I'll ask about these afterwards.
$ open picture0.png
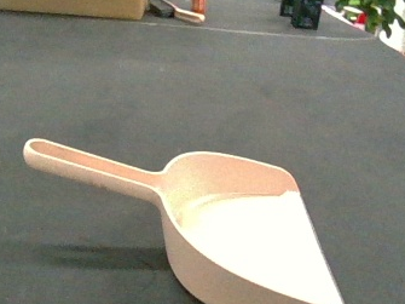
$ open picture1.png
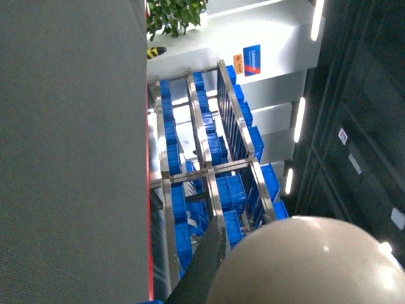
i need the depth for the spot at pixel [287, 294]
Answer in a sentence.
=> The spot at pixel [287, 294] sits about 6.2 cm away.
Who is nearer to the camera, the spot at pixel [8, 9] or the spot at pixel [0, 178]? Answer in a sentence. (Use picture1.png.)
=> The closer one is the spot at pixel [0, 178].
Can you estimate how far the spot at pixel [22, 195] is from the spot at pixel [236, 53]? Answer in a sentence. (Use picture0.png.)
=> It's about 84.2 cm.
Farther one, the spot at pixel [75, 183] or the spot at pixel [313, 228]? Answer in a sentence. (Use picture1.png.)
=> It's the spot at pixel [75, 183].
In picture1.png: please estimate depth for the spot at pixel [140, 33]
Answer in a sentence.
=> It's roughly 119.0 cm from the lens.
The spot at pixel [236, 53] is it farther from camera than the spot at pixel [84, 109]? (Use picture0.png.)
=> yep
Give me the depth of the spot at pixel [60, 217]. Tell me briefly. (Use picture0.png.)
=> Close to 49.3 cm.
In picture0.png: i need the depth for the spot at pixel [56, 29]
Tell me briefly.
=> 135.0 cm, roughly.
